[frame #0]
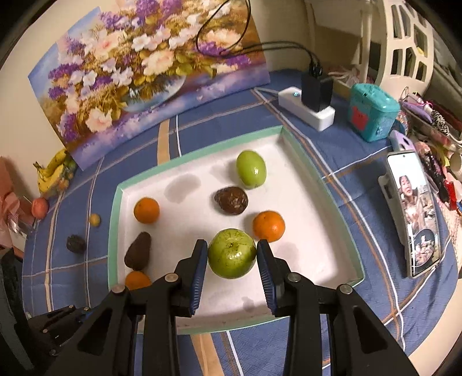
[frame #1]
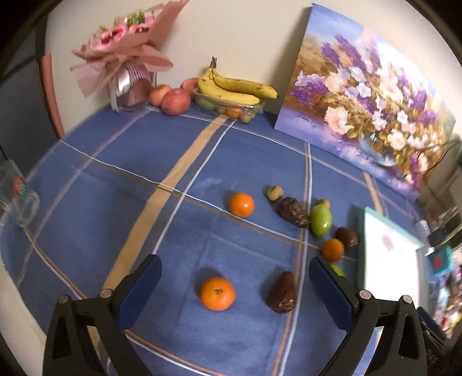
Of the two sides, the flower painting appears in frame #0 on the left.
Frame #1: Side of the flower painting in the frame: right.
